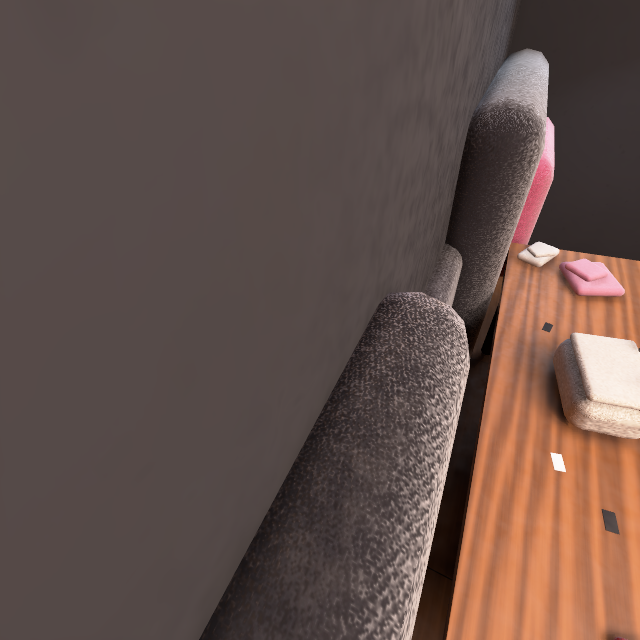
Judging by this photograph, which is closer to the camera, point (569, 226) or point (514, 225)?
point (514, 225)

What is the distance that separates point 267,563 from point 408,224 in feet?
1.874

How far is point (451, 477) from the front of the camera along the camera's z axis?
1.610m

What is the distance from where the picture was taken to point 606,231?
8.278 ft

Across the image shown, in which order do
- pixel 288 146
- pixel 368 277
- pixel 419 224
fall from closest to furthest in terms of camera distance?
pixel 288 146 → pixel 368 277 → pixel 419 224

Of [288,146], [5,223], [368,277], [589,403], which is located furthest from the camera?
[589,403]

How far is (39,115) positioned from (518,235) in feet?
6.505

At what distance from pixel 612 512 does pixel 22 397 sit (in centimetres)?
118.4

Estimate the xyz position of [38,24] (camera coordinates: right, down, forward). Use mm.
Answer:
(-82, -87, 96)

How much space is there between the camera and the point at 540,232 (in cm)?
273.3

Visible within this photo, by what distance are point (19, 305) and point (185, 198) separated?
80 mm

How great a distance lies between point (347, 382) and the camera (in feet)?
1.495

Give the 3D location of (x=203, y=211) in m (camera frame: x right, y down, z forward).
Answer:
(-0.060, -0.056, 0.170)

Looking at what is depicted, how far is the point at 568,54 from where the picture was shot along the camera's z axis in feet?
6.617

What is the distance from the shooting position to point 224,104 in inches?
6.49

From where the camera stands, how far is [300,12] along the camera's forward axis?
0.199 meters

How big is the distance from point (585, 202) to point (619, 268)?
4.327 feet

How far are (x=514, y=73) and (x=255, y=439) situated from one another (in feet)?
5.871

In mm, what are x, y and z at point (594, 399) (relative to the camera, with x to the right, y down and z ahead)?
(742, 215, 889)

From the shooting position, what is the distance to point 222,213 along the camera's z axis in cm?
18.2

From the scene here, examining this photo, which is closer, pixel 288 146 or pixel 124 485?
pixel 124 485

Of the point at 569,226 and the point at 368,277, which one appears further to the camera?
the point at 569,226

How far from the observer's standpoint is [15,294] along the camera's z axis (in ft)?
0.353
